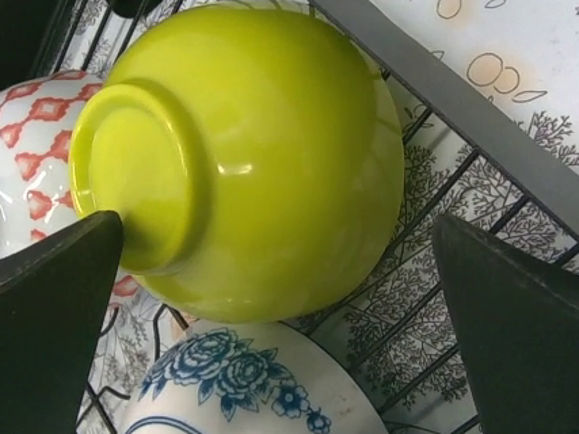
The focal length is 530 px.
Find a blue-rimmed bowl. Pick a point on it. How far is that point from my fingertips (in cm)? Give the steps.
Where the fingertips would meet: at (277, 225), depth ≈ 14.9 cm
Blue-rimmed bowl: at (243, 403), depth ≈ 15.5 cm
Forward = object depth − fingertip depth = 15.5 − 14.9 = 0.6 cm
Right of the fingertips ≈ -1.0 cm
Down from the fingertips ≈ 5.3 cm
Straight-line distance = √(forward² + right² + down²) = √(0.6² + (-1.0)² + 5.3²) = 5.4 cm
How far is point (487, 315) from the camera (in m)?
0.111
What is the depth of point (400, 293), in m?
0.192
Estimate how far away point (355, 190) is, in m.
0.142
